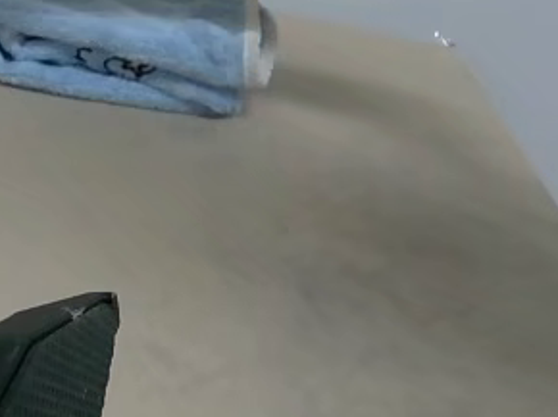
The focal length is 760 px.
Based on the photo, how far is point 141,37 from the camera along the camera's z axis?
421 mm

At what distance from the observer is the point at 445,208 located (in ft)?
1.241

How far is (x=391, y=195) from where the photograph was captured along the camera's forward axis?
382mm

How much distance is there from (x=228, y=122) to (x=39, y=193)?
0.141 metres

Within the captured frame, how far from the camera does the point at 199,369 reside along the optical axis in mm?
229

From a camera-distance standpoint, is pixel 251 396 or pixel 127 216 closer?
pixel 251 396

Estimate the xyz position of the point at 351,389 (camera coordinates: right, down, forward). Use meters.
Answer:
(0.023, 0.059, 0.239)

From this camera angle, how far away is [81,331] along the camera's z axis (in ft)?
0.295

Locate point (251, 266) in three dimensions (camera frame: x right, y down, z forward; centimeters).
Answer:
(-1.1, 2.3, 29.1)

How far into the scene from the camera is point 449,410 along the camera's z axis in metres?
0.240

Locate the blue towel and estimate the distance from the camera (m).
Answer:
[118,33], 0.419 m

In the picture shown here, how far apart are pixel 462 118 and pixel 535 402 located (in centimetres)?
28.9

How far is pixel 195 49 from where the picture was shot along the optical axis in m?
0.425

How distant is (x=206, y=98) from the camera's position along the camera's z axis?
424 mm

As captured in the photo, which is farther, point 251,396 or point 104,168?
point 104,168

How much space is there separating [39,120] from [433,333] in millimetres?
225

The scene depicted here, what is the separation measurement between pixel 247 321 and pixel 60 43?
0.238 meters
